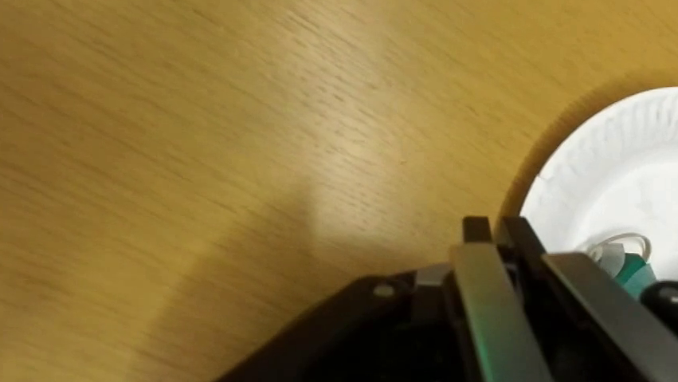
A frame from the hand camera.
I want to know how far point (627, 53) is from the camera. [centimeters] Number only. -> 30.6
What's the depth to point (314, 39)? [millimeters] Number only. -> 255
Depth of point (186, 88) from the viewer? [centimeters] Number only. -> 24.0
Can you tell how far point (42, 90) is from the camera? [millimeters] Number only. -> 225
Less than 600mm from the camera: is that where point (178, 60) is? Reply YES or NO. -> YES
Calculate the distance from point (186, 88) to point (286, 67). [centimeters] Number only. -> 4.2
